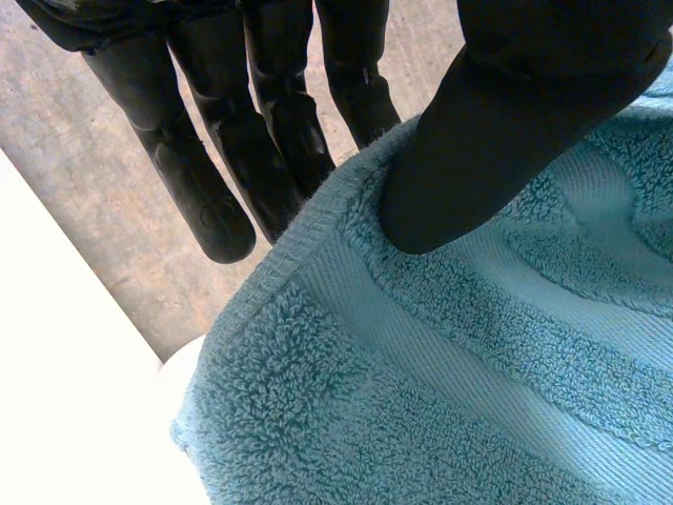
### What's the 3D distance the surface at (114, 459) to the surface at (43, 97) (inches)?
I'd say 18 inches.

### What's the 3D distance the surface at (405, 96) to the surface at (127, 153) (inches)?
I'd say 16 inches.

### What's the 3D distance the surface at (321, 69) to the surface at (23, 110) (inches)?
I'd say 16 inches.

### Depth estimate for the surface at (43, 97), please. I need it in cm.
Around 54 centimetres.

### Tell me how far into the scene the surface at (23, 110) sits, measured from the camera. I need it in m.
It's about 0.54 metres away.

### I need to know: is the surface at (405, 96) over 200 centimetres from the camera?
no

